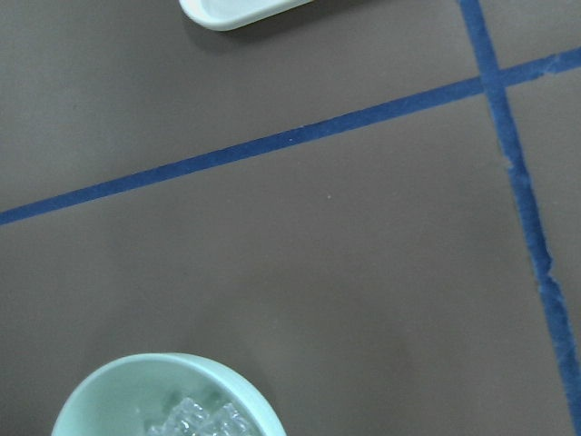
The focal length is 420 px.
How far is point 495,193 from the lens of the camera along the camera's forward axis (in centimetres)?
21.9

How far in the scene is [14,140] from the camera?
321 millimetres

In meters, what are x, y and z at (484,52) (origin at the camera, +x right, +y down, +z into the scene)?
(0.104, -0.089, 0.226)

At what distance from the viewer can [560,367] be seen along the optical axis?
20.5 centimetres

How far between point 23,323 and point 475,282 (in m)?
0.308

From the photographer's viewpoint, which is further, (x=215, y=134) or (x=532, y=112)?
(x=215, y=134)

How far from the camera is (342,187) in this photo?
0.243 meters

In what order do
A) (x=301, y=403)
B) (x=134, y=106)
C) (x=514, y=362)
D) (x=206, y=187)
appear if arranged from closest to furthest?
(x=514, y=362) → (x=301, y=403) → (x=206, y=187) → (x=134, y=106)

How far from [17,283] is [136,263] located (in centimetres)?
10.5

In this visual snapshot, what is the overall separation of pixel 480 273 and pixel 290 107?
0.144m

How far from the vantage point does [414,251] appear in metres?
0.229

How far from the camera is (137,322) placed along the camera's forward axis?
277mm

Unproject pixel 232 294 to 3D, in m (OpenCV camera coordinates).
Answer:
(-0.036, 0.048, 0.259)

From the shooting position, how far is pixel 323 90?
251 mm

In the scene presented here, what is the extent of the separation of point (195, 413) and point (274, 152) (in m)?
0.162

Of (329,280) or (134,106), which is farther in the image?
(134,106)

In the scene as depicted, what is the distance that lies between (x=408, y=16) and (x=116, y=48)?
0.658 ft

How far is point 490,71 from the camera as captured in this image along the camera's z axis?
8.82 inches

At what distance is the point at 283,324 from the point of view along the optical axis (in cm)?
24.8

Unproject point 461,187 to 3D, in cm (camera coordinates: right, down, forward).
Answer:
(9.1, -1.6, 22.4)

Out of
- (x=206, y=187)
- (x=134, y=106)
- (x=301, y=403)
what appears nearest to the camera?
(x=301, y=403)

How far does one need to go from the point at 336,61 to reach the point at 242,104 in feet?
0.208
